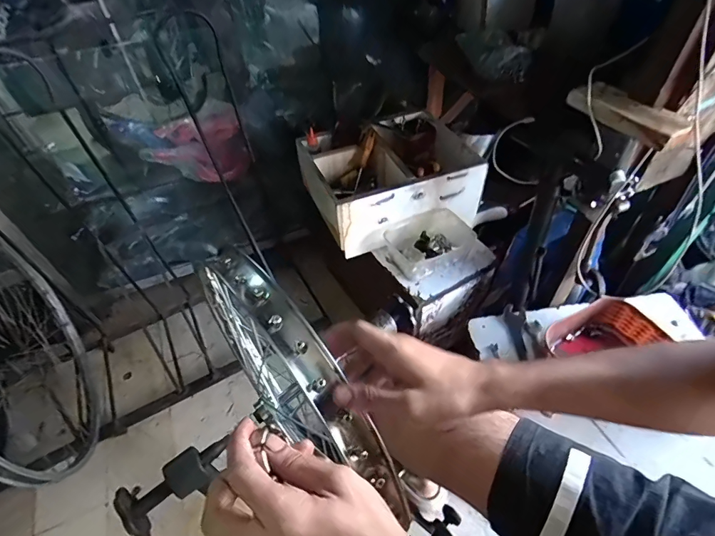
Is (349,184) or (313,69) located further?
(313,69)

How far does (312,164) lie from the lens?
911 mm

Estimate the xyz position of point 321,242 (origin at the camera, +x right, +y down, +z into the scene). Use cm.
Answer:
(-11.1, -8.0, 125.5)

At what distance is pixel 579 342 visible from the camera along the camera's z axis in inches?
31.79

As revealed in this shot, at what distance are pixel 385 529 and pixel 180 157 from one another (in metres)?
1.082

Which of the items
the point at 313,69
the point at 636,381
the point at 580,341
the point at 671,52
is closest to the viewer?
the point at 636,381

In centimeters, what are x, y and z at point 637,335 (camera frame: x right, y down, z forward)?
(54.0, 13.0, 77.6)

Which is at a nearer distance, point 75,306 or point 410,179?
point 410,179

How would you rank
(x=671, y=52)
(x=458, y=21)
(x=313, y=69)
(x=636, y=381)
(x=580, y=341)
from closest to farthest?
(x=636, y=381), (x=671, y=52), (x=580, y=341), (x=458, y=21), (x=313, y=69)

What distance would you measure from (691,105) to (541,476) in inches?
19.86

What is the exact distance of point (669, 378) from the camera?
0.315m

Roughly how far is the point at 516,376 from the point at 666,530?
0.225 meters

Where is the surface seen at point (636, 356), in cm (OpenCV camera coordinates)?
(23.0, 7.2, 33.1)

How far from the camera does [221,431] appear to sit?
39.91 inches

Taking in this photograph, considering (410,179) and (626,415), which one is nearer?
(626,415)

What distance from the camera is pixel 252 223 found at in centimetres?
116.5

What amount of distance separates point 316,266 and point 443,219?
0.464 metres

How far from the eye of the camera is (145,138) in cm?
115.7

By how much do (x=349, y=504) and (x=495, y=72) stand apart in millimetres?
782

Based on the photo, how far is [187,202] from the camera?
1266mm

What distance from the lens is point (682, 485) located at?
0.416m

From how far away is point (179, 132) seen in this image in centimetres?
114.2

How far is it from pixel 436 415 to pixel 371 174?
72.9 cm
